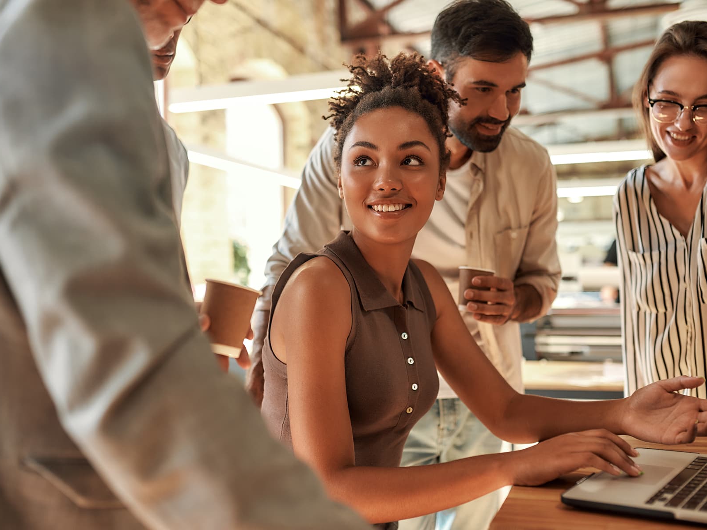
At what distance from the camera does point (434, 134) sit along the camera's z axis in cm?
163

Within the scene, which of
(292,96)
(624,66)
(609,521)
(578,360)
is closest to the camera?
(609,521)

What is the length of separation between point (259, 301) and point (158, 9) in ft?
4.00

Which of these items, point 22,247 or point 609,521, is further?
point 609,521

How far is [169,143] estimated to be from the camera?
1487 millimetres

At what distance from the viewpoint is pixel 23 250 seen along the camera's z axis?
511 millimetres

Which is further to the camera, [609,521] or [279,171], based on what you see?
[279,171]

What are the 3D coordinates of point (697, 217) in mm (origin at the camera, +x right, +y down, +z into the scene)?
(957, -131, 1993)

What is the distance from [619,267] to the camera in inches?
89.1

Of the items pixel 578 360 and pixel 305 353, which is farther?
pixel 578 360

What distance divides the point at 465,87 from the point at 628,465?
1.30 metres

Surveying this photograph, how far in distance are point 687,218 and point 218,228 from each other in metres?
7.20

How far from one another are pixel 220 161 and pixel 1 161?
1960 mm

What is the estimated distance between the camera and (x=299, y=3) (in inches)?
395

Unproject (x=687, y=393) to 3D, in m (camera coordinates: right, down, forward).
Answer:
(0.99, 0.38, 2.12)

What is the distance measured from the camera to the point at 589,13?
9573mm

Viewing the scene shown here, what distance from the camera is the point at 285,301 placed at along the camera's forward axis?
4.49ft

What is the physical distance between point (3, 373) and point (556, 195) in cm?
220

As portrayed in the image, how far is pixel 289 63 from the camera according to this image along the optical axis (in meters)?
9.92

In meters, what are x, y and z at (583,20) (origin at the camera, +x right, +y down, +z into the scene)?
(3.04, -3.23, 9.50)

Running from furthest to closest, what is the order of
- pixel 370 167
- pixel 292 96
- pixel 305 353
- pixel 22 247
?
1. pixel 292 96
2. pixel 370 167
3. pixel 305 353
4. pixel 22 247

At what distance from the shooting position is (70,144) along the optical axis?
1.68 ft

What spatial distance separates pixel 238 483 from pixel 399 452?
1.02 meters
